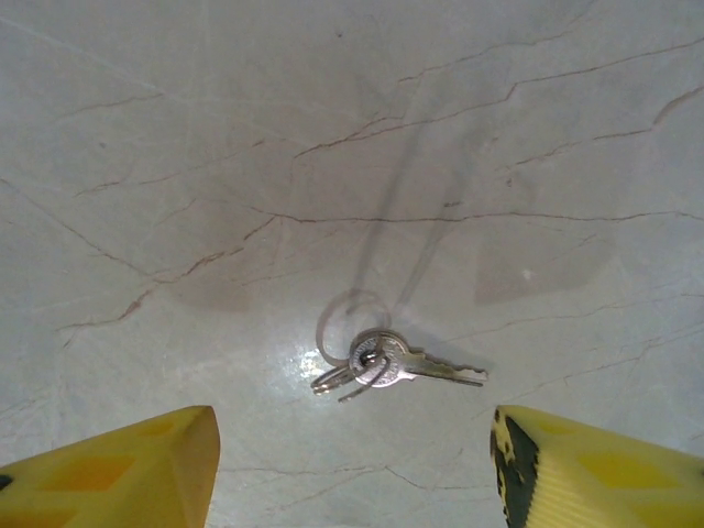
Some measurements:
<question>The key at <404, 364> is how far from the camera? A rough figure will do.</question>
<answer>Depth: 12cm.</answer>
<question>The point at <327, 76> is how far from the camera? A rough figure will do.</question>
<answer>Depth: 9cm.</answer>
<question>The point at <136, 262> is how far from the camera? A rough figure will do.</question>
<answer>Depth: 11cm.</answer>
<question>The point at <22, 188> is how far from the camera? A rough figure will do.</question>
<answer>Depth: 10cm.</answer>
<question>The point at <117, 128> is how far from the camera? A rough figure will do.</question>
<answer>Depth: 10cm.</answer>
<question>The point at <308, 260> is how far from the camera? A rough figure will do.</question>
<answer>Depth: 11cm.</answer>
